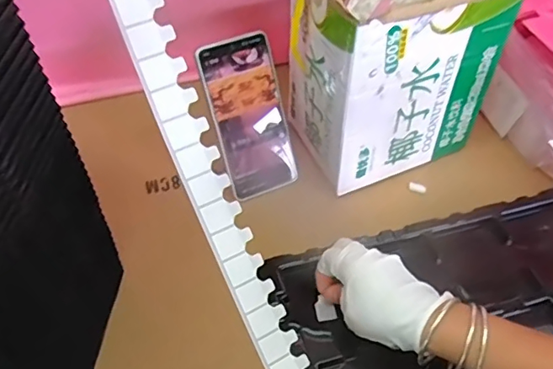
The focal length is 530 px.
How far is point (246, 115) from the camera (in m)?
0.56
